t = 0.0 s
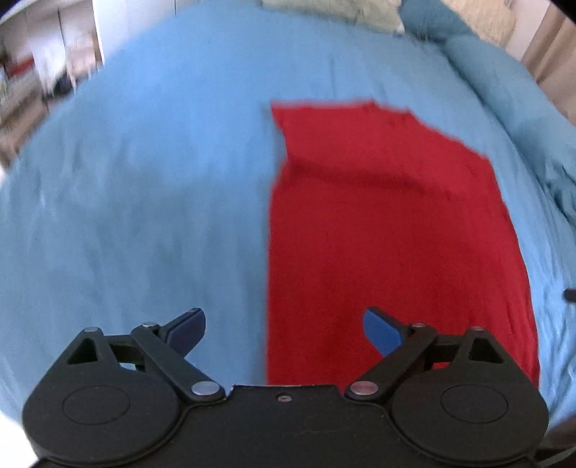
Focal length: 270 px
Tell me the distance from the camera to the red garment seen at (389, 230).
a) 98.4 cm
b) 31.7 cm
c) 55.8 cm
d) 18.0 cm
b) 31.7 cm
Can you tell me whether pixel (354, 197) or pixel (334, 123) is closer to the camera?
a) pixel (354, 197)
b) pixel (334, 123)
a) pixel (354, 197)
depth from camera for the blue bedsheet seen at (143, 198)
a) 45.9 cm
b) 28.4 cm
b) 28.4 cm
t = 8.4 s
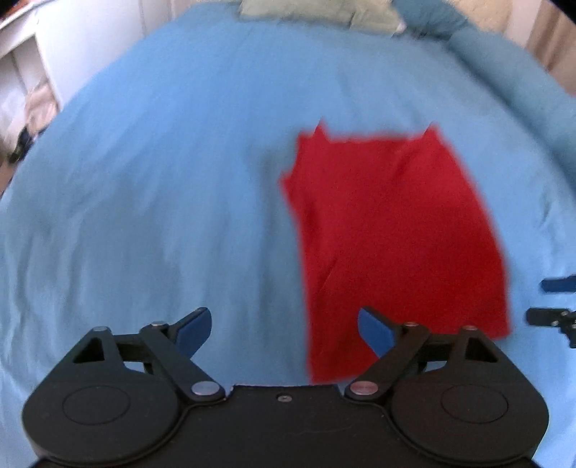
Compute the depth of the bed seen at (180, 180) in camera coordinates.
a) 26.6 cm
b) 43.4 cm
a) 26.6 cm
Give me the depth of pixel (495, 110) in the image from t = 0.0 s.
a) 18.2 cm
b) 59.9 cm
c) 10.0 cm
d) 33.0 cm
b) 59.9 cm
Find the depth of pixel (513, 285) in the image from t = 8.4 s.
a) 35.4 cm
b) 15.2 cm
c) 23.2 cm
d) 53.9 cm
c) 23.2 cm
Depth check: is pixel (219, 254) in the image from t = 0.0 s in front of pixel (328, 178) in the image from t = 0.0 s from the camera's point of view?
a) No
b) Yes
b) Yes
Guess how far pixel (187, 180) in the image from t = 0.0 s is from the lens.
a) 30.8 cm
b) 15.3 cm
a) 30.8 cm
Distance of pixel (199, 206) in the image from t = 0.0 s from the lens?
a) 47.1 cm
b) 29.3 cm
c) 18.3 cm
b) 29.3 cm
